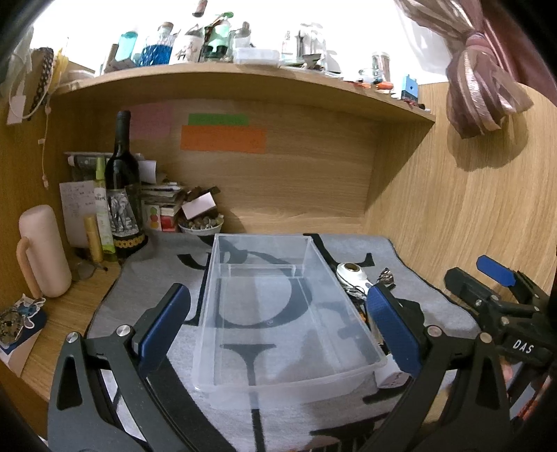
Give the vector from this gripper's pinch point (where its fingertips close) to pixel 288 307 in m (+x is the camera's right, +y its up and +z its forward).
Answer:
(0.015, -0.086, 0.172)

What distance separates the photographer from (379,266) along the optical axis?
1.421ft

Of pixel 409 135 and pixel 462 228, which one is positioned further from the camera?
pixel 409 135

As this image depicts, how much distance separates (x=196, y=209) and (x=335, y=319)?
1.147ft

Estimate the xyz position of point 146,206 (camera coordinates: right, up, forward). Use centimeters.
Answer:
(-26.7, 3.8, 37.3)

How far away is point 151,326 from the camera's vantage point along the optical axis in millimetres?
64

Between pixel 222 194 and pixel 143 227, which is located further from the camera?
pixel 222 194

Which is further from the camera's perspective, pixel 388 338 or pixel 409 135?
pixel 409 135

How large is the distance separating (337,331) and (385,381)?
0.089 meters

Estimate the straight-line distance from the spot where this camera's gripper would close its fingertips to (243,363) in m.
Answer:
0.146

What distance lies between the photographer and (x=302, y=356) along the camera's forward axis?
22.0cm

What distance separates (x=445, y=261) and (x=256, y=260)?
0.368 m

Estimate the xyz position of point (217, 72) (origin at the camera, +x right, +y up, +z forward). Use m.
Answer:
(-0.086, 0.214, 0.234)

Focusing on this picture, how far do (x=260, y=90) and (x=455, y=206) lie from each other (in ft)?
1.398

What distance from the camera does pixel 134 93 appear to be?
28.8cm

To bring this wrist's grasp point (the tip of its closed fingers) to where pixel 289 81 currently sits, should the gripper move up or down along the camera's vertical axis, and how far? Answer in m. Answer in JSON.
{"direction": "up", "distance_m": 0.254}

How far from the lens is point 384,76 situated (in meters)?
0.396

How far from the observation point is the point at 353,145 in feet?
1.739

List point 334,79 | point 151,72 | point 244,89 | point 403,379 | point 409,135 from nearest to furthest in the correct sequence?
point 403,379 < point 151,72 < point 334,79 < point 244,89 < point 409,135

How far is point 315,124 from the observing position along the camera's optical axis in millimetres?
490

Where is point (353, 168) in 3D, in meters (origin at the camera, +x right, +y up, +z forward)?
(0.208, 0.159, 0.556)

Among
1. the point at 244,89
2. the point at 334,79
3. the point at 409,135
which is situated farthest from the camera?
the point at 409,135

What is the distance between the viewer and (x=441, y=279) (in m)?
0.328

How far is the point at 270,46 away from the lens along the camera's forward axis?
1.232 ft

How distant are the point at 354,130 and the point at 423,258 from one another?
1.217 feet

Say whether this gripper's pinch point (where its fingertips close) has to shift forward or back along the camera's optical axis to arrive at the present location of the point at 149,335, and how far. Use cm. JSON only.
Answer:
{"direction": "back", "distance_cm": 7.0}

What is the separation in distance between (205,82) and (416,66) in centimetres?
48.5
